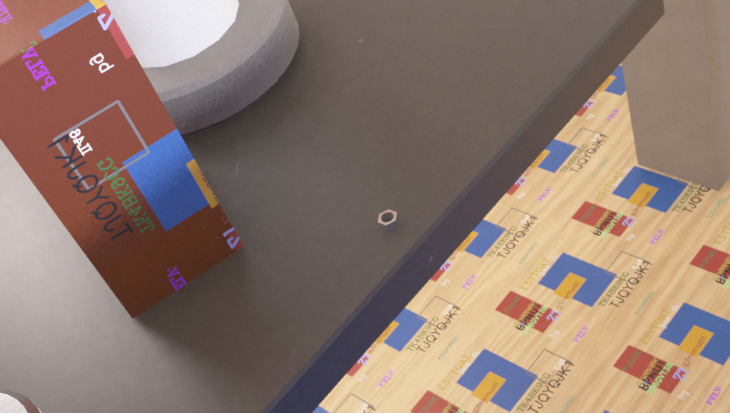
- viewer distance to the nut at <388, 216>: 21 in
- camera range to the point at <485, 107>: 23 in
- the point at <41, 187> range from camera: 19 in
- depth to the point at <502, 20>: 25 in
